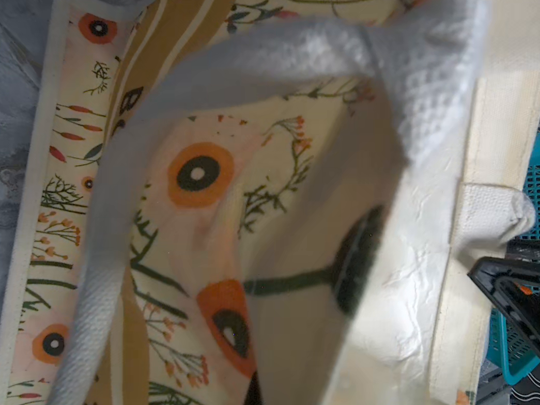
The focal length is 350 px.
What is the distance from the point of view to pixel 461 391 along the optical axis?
0.761ft

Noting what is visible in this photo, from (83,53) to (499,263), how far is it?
35.0 centimetres

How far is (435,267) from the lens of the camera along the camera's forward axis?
0.229 m

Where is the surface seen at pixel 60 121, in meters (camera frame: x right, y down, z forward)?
(-0.173, -0.062, 0.296)

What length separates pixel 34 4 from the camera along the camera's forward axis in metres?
0.291

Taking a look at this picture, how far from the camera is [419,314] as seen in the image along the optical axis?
0.225 metres

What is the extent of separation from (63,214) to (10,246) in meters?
0.042

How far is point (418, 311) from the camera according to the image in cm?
22.5

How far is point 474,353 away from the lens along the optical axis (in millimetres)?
236

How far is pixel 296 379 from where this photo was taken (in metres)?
0.069

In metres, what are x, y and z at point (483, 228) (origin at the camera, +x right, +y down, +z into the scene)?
(0.134, 0.015, 0.212)

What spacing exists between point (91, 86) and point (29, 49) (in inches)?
1.89

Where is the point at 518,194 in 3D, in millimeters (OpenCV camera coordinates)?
(151, -4, 205)

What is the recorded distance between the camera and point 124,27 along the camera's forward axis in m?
0.326

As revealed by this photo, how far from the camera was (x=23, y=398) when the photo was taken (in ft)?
0.906
